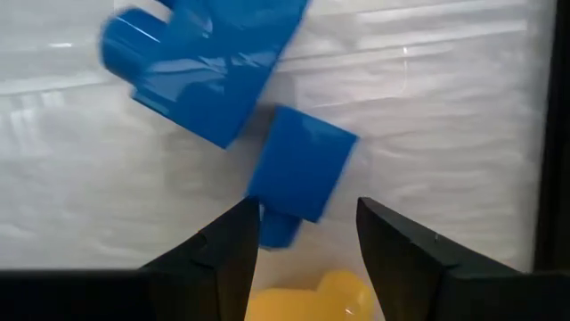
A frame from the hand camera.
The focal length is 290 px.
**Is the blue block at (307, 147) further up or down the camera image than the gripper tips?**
up

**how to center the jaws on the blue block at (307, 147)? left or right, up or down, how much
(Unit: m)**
left by 0.002, then up by 0.022

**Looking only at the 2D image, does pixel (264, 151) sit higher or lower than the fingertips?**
higher

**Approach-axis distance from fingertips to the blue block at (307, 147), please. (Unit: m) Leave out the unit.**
0.006

